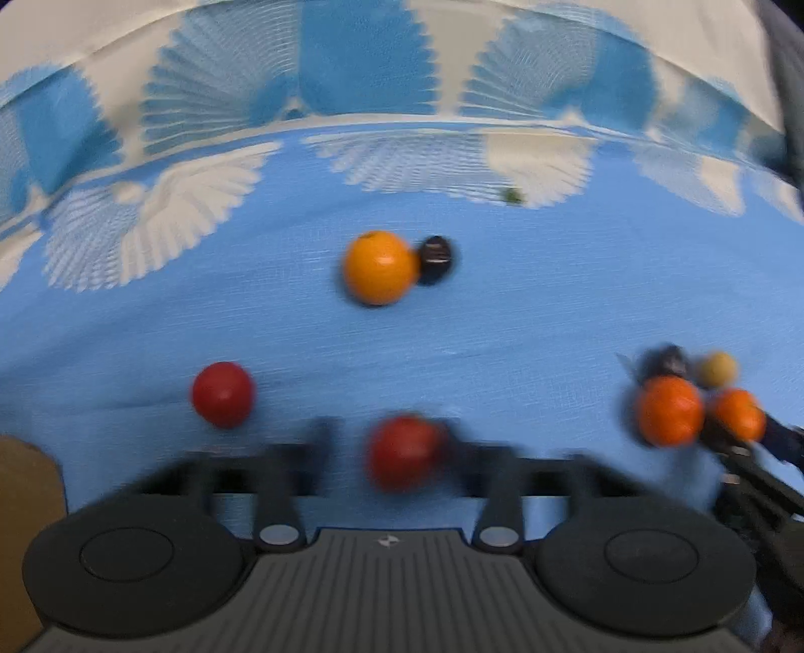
- Would a person facing the camera see the red tomato at (221, 395) to the right of the orange at (381, 268)?
= yes
- Would shifting the orange at (381, 268) a little to the right in the picture bring it closer to the red tomato at (221, 395) there?
= no
